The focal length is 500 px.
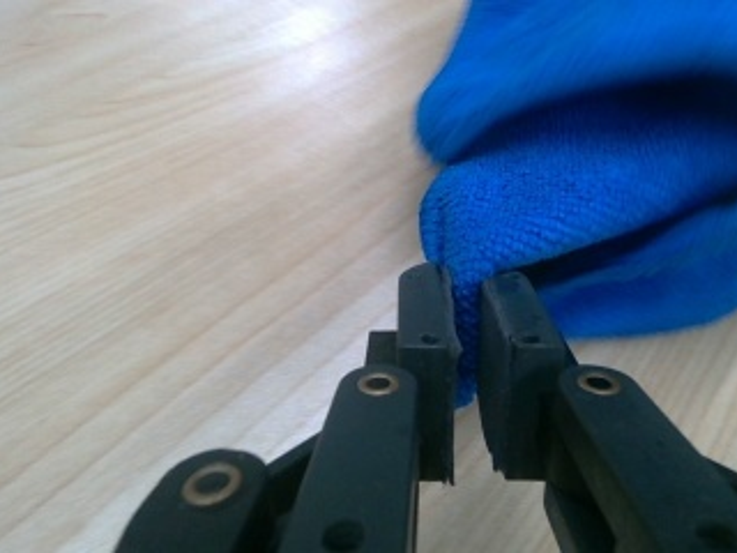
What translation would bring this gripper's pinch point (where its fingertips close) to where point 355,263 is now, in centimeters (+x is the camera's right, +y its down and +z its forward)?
(-2.2, -1.1, 4.1)

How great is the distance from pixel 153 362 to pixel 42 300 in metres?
0.040

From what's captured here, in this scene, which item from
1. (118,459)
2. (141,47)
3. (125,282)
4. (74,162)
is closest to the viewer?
(118,459)

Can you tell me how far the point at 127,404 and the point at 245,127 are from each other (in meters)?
0.101

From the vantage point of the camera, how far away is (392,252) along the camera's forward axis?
0.509ft

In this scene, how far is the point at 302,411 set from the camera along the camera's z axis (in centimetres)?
13.2

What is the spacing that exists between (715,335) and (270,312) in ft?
0.425

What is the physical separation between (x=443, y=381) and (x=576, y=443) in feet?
0.065

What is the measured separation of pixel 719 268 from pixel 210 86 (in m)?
0.185

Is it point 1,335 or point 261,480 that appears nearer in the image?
point 261,480

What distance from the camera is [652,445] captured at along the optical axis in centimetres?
5.3

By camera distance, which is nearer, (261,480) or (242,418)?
(261,480)

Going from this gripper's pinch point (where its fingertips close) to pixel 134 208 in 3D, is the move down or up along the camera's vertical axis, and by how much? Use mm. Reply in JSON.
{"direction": "up", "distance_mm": 29}

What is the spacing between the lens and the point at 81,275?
15.4cm

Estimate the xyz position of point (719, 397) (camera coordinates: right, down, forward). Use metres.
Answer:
(0.096, 0.033, 0.129)

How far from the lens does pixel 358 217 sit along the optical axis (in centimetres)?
16.2

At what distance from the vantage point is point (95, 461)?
12.7 cm

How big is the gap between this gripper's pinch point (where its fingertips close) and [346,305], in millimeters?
42

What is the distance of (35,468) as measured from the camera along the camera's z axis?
0.417ft

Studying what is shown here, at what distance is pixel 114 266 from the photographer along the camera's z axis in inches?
6.12

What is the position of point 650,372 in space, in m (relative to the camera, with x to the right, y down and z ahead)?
(0.079, 0.027, 0.133)

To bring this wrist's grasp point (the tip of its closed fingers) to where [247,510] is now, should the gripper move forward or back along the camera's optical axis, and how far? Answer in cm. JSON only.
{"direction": "back", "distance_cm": 5.7}

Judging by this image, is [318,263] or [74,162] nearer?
[318,263]

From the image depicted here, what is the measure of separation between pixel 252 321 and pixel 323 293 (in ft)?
0.071

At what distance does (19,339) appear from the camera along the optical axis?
0.144 metres

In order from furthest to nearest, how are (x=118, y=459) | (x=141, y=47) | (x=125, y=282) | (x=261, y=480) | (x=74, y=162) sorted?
(x=141, y=47) → (x=74, y=162) → (x=125, y=282) → (x=118, y=459) → (x=261, y=480)

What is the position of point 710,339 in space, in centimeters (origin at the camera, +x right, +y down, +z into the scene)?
(9.9, 1.8, 13.7)
